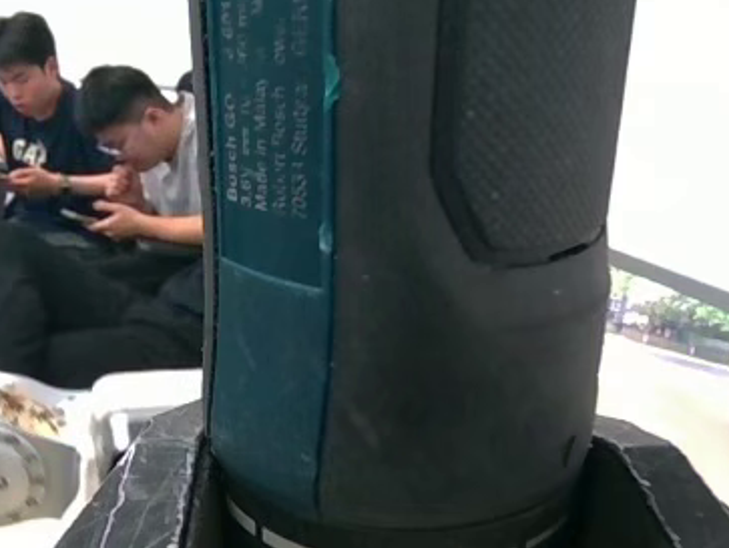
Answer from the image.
[INFO] camera depth of the spot at (468, 284): 6.1 centimetres
[INFO] range to the spot at (203, 27): 6.4 centimetres
[INFO] the spot at (432, 213) range from camera: 5.9 centimetres
[INFO] camera range to the spot at (376, 492): 6.5 centimetres
[INFO] depth at the spot at (601, 288): 7.0 centimetres
[INFO] distance from camera to the spot at (231, 93): 6.3 centimetres
